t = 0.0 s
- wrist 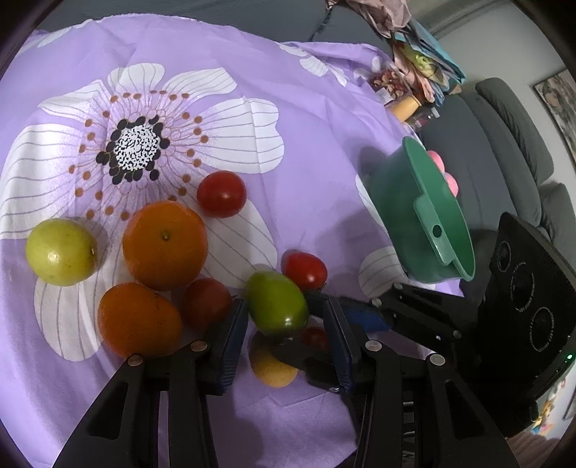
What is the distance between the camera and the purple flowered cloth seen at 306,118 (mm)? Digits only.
198
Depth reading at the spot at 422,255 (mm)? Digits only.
195
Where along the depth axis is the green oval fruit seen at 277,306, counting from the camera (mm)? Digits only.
113
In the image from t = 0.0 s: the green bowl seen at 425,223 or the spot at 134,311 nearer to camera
spot at 134,311
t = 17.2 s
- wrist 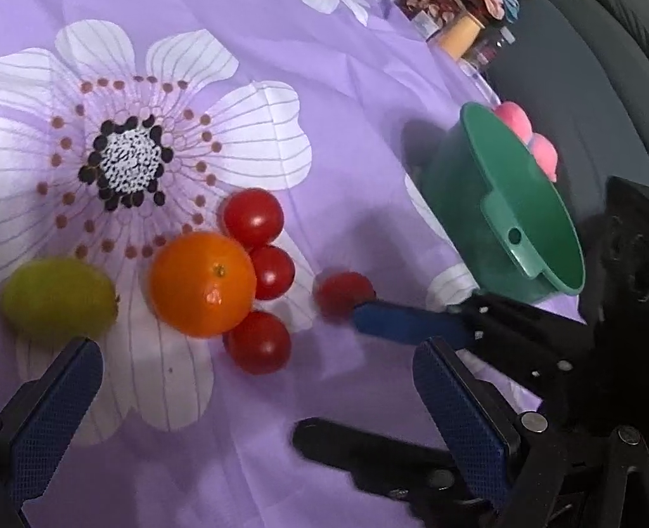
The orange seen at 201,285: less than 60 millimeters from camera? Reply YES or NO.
NO.
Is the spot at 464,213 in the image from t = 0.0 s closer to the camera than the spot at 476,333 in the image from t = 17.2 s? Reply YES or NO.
NO.
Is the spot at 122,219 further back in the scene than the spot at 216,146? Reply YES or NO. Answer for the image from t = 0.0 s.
NO.
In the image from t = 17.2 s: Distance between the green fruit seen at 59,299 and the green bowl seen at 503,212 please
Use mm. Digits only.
265
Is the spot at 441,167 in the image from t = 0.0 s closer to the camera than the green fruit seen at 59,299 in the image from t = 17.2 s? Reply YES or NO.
NO.
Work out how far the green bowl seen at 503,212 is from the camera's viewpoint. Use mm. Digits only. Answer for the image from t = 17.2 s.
255
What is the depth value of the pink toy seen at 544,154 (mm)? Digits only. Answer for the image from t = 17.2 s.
642
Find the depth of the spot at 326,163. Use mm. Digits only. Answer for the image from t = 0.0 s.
195
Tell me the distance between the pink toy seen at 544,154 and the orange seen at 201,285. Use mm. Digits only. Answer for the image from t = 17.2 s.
718
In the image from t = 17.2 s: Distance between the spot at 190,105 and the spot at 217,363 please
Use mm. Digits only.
137
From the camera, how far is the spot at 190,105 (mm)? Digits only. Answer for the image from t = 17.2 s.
192
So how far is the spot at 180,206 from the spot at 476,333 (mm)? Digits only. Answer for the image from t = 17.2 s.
159
